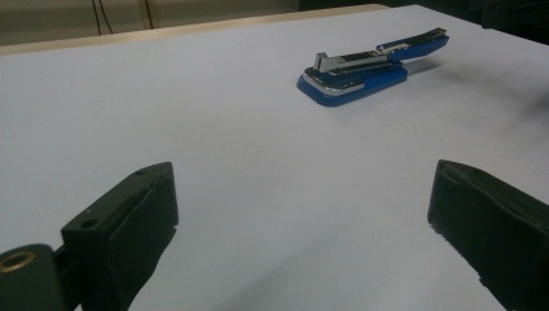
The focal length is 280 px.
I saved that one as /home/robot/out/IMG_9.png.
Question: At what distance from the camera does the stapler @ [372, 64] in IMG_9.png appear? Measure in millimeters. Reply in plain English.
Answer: The depth is 301 millimeters.

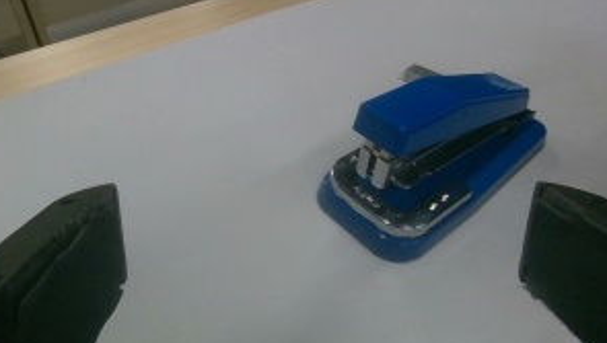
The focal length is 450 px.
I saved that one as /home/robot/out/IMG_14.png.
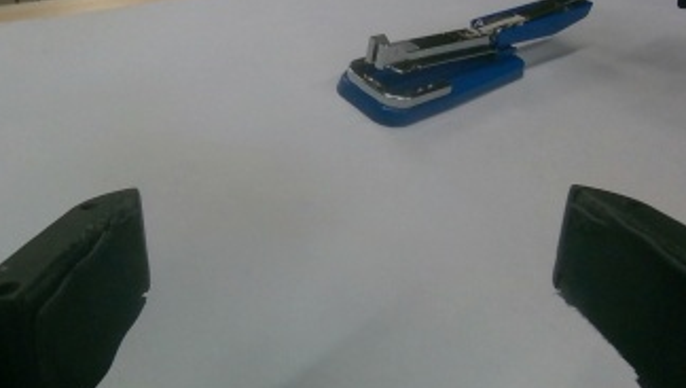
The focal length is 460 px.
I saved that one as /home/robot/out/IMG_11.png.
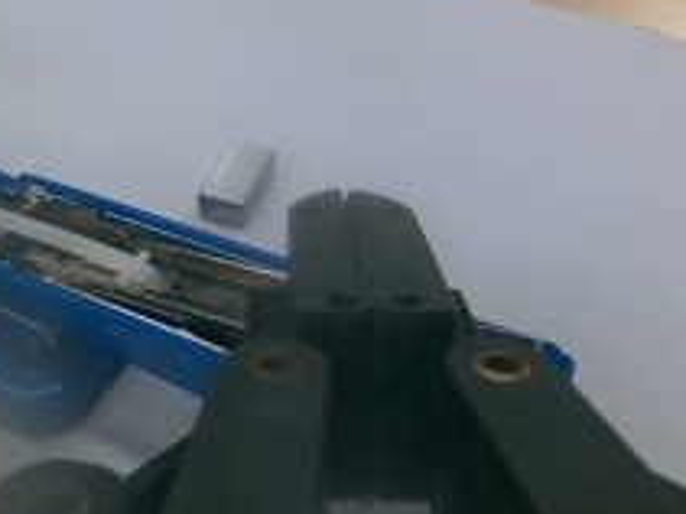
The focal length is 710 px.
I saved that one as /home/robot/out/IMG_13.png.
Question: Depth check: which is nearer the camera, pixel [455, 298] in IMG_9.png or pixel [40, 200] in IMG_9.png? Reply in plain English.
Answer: That's pixel [455, 298] in IMG_9.png.

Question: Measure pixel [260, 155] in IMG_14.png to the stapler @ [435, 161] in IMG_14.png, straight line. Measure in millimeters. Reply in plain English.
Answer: Best guess: 89 millimeters.

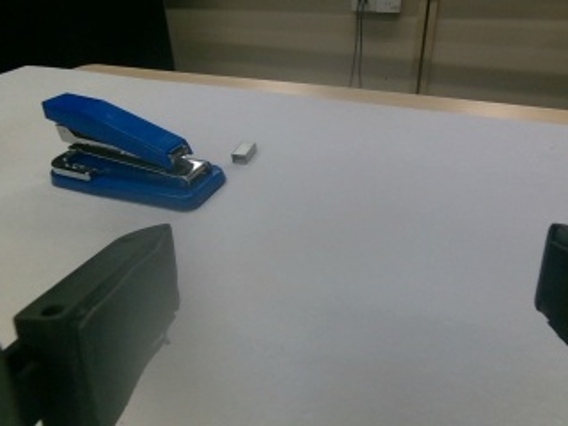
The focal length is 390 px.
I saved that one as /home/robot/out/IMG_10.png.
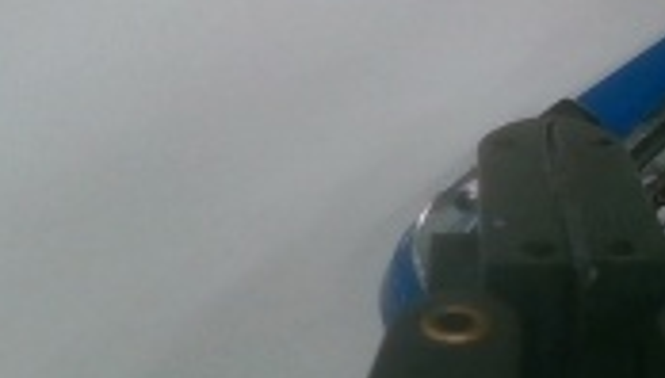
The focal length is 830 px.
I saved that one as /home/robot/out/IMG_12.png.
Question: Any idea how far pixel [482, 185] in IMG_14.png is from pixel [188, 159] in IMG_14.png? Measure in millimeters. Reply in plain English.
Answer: They're about 146 millimeters apart.

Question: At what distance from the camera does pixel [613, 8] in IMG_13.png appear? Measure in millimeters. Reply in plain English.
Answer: Pixel [613, 8] in IMG_13.png sits about 316 millimeters away.

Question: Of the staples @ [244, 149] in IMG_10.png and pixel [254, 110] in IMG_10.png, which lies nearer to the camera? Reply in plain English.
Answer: The staples @ [244, 149] in IMG_10.png, I think.

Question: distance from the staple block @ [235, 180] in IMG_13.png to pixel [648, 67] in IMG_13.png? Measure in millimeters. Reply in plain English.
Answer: approx 151 millimeters

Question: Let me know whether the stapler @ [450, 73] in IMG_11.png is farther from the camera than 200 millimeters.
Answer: yes

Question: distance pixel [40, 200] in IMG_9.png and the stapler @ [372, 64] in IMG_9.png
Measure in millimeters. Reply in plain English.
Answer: About 307 millimeters apart.

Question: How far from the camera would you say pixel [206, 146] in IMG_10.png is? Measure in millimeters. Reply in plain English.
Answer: 347 millimeters.

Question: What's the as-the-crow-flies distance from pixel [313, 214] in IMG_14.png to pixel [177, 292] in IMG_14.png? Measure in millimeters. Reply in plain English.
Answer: Somewhere around 70 millimeters.

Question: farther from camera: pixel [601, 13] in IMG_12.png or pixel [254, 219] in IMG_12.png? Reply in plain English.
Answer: Probably pixel [601, 13] in IMG_12.png.

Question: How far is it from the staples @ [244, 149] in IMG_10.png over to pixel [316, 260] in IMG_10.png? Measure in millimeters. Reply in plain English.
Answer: ~139 millimeters

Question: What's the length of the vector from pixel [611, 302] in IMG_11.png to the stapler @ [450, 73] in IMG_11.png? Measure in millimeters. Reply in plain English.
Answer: approx 231 millimeters

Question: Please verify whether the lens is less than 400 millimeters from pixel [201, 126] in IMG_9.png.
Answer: yes

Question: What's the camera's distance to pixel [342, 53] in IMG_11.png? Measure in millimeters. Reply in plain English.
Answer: Roughly 328 millimeters from the viewpoint.

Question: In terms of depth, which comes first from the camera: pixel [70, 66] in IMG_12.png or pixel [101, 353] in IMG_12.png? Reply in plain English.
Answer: Pixel [101, 353] in IMG_12.png is in front.

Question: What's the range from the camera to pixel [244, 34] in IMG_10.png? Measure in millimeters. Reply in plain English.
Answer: Around 1509 millimeters.

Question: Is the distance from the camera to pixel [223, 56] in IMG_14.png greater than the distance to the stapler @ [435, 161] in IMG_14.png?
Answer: yes

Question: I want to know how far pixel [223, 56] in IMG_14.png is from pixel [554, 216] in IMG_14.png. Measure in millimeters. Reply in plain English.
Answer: Just about 266 millimeters.

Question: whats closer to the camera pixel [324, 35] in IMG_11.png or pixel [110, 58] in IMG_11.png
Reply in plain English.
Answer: Pixel [110, 58] in IMG_11.png is nearer.

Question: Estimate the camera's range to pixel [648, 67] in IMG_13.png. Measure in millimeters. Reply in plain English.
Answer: About 244 millimeters from the camera.

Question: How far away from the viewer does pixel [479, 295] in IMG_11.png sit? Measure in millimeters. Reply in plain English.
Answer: Roughly 188 millimeters.

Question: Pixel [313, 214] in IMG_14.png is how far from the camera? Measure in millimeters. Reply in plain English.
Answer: Somewhere near 208 millimeters.

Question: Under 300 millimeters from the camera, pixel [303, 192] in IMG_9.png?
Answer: yes

